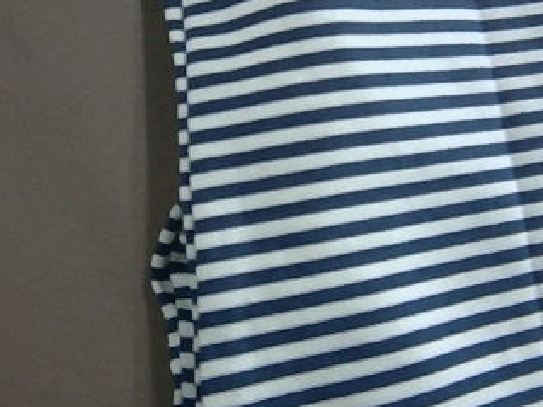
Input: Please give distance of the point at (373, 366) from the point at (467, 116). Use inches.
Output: Close to 2.6 inches.
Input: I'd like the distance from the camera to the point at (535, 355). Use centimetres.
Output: About 19.1 centimetres from the camera.
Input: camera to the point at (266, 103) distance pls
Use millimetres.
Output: 182 millimetres, roughly.
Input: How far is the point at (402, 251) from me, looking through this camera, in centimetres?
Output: 18.3 centimetres.
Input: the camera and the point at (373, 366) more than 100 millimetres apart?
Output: Yes.
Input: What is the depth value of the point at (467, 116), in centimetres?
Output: I'd estimate 19.8 centimetres.
